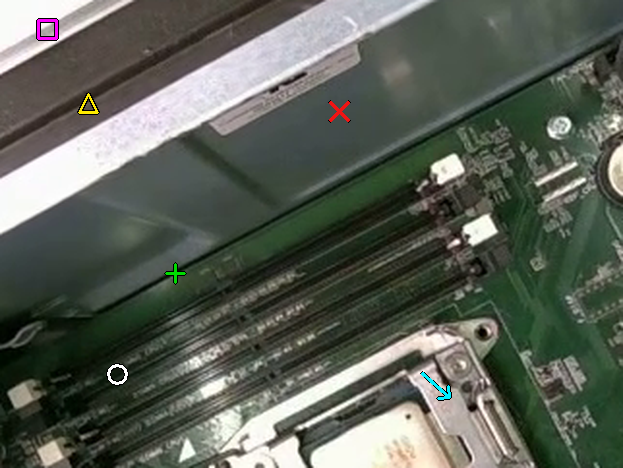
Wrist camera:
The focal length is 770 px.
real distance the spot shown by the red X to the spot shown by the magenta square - 16 centimetres.
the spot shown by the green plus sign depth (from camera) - 25 centimetres.
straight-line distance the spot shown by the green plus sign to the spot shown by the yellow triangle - 15 centimetres.
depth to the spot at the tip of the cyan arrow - 23 centimetres.
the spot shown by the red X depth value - 17 centimetres.
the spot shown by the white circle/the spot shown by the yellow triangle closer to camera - The spot shown by the yellow triangle.
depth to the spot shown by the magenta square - 28 centimetres.
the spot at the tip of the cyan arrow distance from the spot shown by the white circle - 11 centimetres.
